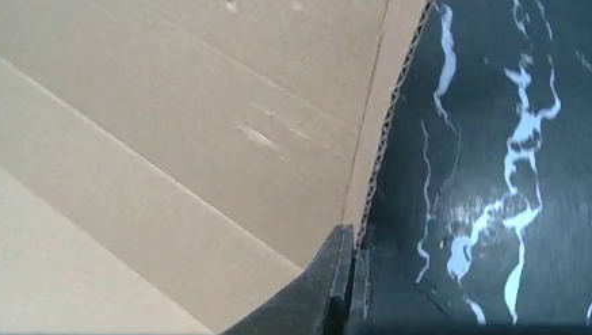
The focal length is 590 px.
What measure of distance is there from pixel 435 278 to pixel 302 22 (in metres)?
0.14

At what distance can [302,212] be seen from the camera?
0.731 feet

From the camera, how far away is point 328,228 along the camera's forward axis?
216mm

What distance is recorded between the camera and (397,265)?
110mm

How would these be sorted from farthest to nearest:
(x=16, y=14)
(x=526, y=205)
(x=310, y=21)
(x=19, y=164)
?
(x=19, y=164)
(x=16, y=14)
(x=526, y=205)
(x=310, y=21)

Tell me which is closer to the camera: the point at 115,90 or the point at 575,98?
the point at 575,98

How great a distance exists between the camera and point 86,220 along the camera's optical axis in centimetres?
31.3

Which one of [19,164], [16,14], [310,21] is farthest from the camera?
[19,164]

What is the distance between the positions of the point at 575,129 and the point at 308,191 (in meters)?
0.13

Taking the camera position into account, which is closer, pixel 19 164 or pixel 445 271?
pixel 445 271

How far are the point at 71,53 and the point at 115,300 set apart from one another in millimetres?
118

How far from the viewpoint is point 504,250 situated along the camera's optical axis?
25.6 cm

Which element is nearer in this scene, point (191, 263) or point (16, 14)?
point (191, 263)

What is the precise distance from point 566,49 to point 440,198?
93 millimetres

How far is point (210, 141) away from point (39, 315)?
0.423ft

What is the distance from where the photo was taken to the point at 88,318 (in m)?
0.29

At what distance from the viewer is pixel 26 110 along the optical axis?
0.33 m

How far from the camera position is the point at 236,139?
23.1cm

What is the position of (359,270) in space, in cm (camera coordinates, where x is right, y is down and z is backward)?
(1.2, 1.9, -10.7)

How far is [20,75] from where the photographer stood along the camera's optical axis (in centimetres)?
32.5

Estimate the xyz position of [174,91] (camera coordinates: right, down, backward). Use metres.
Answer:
(-0.048, -0.031, -0.248)

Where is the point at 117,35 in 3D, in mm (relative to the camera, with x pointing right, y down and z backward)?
(-73, -55, -261)

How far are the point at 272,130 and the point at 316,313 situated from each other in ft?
0.43
